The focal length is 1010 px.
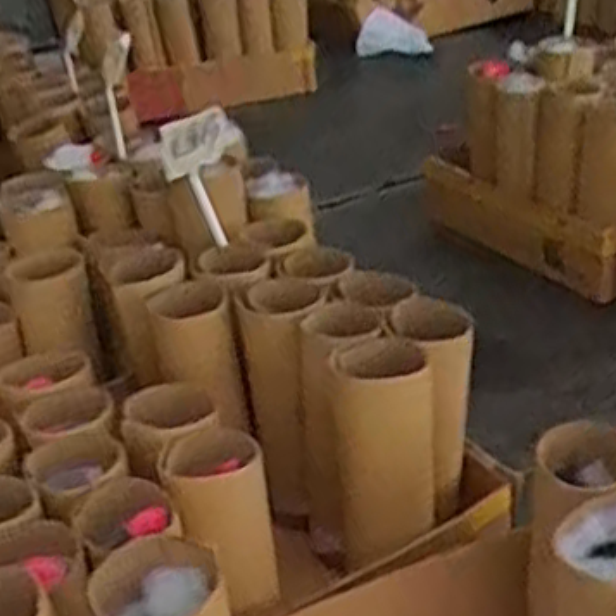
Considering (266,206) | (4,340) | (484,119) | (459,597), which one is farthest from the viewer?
(484,119)

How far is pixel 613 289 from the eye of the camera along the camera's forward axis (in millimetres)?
1640

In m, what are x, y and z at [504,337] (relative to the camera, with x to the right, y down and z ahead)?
(0.345, 0.051, 1.759)

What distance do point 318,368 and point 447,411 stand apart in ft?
0.48

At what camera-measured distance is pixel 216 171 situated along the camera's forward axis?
138.3 centimetres

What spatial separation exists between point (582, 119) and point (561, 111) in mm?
65

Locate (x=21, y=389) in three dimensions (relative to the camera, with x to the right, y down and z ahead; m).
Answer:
(-0.306, 0.087, 1.097)

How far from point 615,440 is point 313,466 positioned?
1.295ft

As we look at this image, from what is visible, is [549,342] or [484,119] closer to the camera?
[549,342]

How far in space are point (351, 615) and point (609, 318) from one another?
821mm

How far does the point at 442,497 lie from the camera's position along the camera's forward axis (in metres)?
1.12

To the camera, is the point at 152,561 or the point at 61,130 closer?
the point at 152,561

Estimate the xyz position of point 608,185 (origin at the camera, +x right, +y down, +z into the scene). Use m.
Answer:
(0.470, -0.192, 1.579)

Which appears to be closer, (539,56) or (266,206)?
(266,206)

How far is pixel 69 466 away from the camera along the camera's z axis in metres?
0.98

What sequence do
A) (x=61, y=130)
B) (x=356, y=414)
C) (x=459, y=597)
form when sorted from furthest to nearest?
(x=61, y=130), (x=356, y=414), (x=459, y=597)

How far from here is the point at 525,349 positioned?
168.5cm

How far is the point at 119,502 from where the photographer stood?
0.90 metres

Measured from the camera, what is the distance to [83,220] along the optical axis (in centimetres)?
149.4

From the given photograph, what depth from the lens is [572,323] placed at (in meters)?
1.57

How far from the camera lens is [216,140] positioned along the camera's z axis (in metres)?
1.33

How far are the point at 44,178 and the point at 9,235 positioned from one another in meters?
0.13

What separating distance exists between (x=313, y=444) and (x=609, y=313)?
0.66m
